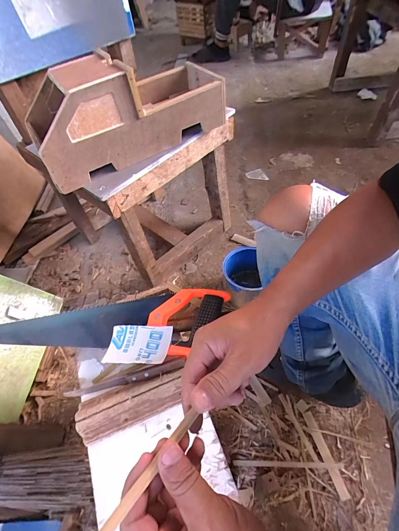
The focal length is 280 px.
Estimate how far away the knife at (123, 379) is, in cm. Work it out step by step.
Edges: (68, 397), (184, 361)
Actual size parallel to the image plane ≈ 18.7 cm
Size in pixels = √((184 - 68)² + (397 - 361)²) = 121 px
Distance = focal length · actual size / size in pixels = 280 · 18.7 / 121 = 43.3 cm
